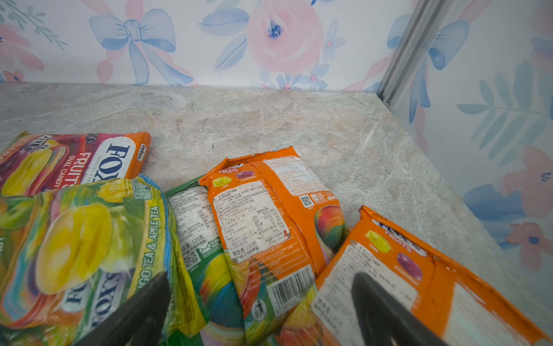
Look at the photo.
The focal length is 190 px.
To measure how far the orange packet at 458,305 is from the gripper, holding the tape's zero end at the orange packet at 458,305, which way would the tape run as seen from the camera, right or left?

left

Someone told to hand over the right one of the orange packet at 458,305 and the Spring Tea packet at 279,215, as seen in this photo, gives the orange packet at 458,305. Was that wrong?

no

